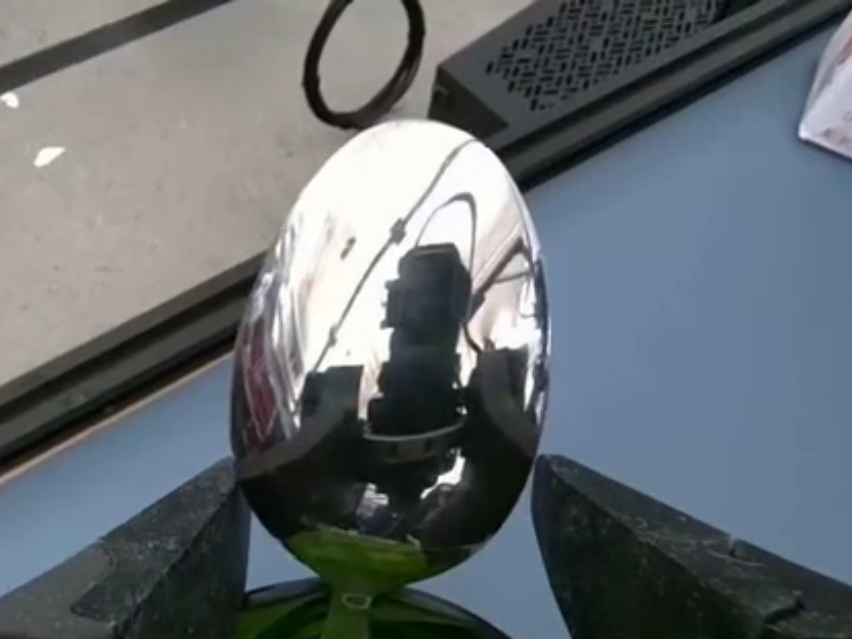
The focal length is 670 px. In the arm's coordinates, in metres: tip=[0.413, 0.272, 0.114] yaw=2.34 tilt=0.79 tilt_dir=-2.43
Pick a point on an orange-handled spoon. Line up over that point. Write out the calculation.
Orange-handled spoon: pixel (388, 369)
Going straight down, the gripper lands at: (404, 490)
Offset right in the image: about -0.006 m
Offset up in the image: about 0.011 m
Image right, in the arm's axes = (cos(yaw), sin(yaw)) = (cos(2.34), sin(2.34)) = (-0.696, 0.718)
Image up, in the arm's axes = (-sin(yaw), cos(yaw)) = (-0.718, -0.696)
Move = offset right * image right + offset up * image up = -0.006 * (-0.696, 0.718) + 0.011 * (-0.718, -0.696) = (-0.004, -0.012) m
Target = tip + move = (0.413, 0.272) + (-0.004, -0.012) = (0.409, 0.260) m
Length of the move = sqrt((-0.004)^2 + (-0.012)^2) = 0.013 m
Lined up already (within 0.02 m)? 0.013 < 0.02, so yes
